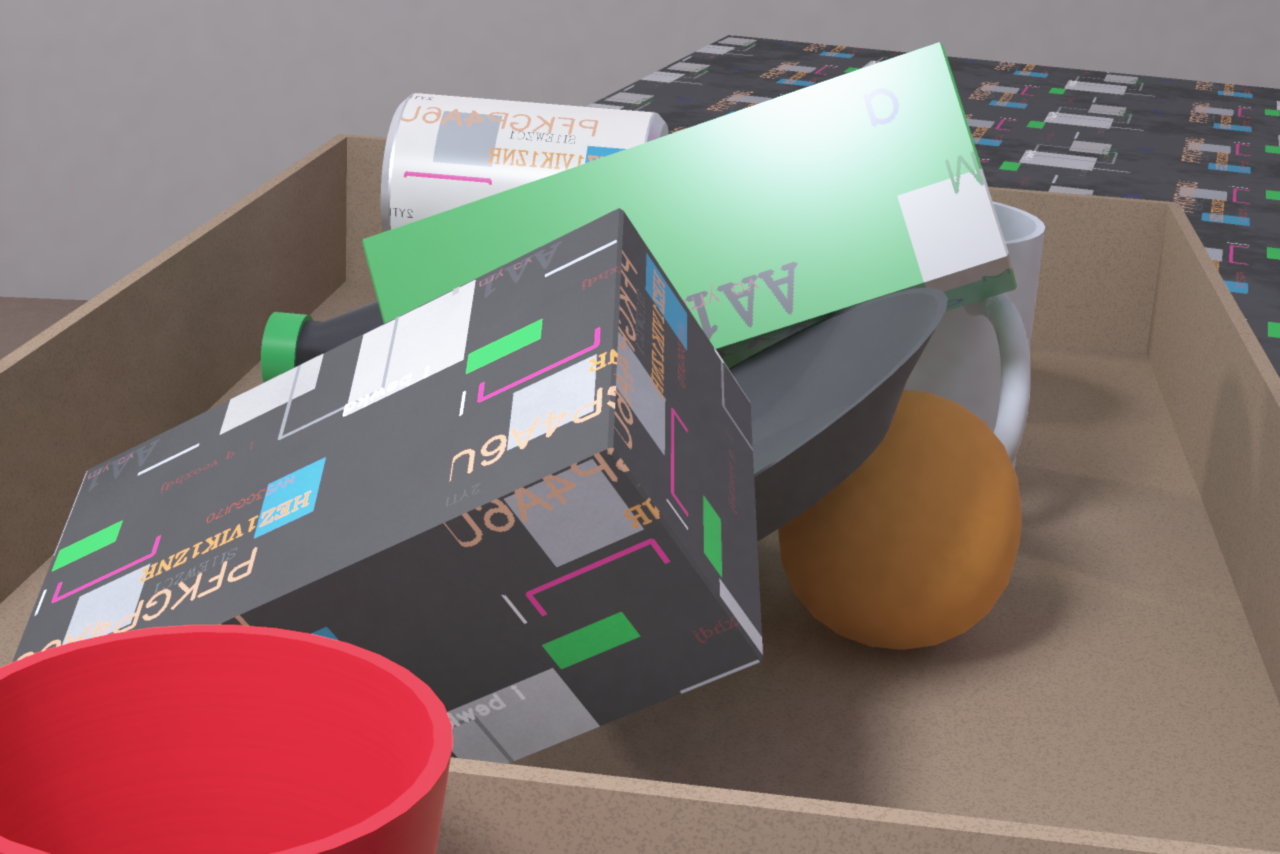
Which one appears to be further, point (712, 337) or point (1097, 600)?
point (1097, 600)

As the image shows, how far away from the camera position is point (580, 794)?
386 millimetres

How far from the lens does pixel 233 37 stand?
116.68 inches

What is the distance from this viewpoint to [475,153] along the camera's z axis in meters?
0.804

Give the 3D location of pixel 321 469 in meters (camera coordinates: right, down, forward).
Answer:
(-0.071, 0.009, 0.444)

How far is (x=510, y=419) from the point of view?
0.416 meters

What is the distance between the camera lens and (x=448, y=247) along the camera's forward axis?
2.126 ft

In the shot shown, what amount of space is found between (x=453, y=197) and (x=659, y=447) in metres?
0.409

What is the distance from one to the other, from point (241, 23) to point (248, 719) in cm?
272.7

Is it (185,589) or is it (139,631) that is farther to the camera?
(185,589)

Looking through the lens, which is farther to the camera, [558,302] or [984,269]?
[984,269]

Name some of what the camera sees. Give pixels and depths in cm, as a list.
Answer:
- box (459, 503): 40.2 cm

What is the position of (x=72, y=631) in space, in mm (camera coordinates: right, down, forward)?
(-127, 46, 449)

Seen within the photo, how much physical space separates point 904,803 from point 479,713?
15.0 cm

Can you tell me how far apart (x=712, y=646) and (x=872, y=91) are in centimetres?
25.9

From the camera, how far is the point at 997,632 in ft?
2.093

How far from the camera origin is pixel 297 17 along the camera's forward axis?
295.8cm

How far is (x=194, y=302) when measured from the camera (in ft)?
2.521
